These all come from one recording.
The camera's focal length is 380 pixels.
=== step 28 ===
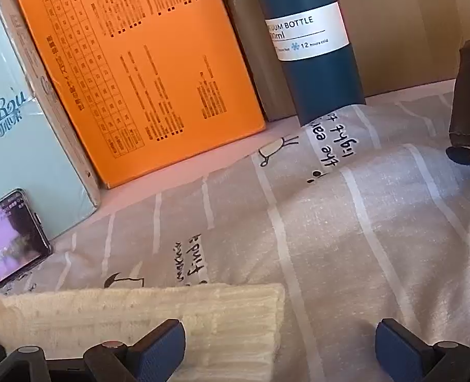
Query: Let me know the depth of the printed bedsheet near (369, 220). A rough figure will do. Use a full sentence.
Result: The camera is separated from the printed bedsheet near (369, 220) by 20 centimeters.
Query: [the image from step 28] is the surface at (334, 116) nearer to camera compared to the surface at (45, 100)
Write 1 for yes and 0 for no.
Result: 1
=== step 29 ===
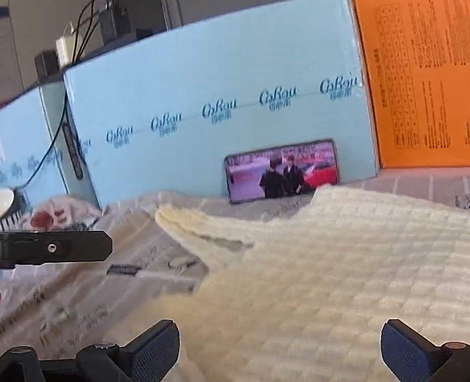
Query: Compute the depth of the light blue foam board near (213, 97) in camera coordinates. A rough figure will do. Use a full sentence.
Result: The light blue foam board near (213, 97) sits 55 centimeters from the camera.
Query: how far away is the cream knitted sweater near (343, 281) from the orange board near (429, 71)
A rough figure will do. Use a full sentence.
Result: As the crow flies, the orange board near (429, 71) to the cream knitted sweater near (343, 281) is 39 centimeters.
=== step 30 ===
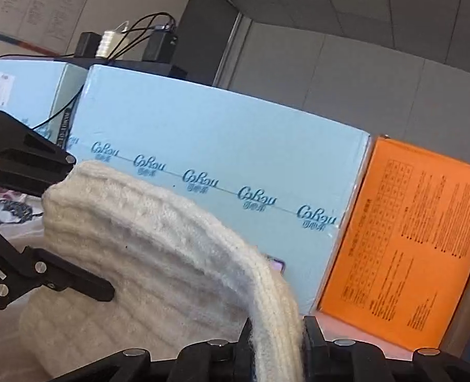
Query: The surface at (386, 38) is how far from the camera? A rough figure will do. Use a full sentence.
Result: Looking through the camera, the surface at (386, 38) is about 360 centimeters away.
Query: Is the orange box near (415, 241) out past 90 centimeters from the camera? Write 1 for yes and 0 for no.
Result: 0
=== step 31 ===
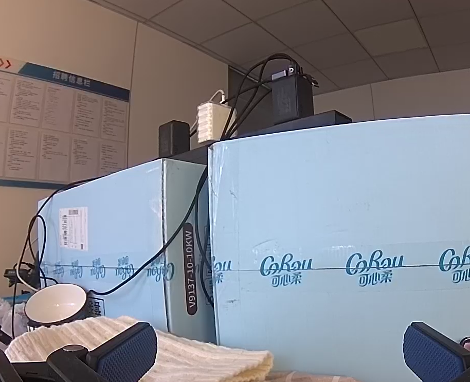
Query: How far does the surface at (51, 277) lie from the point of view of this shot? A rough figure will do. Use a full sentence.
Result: The range from the camera to the surface at (51, 277) is 71 centimeters.
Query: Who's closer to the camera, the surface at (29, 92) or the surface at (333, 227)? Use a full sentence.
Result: Of the two, the surface at (29, 92) and the surface at (333, 227), the one nearest the camera is the surface at (333, 227).
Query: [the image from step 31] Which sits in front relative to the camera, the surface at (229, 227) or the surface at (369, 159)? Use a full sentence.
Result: Between the surface at (369, 159) and the surface at (229, 227), the nearer to the camera turns out to be the surface at (369, 159).
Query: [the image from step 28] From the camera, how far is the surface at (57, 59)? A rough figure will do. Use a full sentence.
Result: The range from the camera to the surface at (57, 59) is 36 centimeters.
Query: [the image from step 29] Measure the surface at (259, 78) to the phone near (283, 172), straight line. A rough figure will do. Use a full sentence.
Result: The surface at (259, 78) and the phone near (283, 172) sit about 14 centimeters from each other.
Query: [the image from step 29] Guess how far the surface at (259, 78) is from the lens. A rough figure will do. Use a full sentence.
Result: The range from the camera to the surface at (259, 78) is 53 centimeters.
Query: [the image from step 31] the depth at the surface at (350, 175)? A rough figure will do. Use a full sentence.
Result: From the lens, the surface at (350, 175) is about 35 centimeters away.
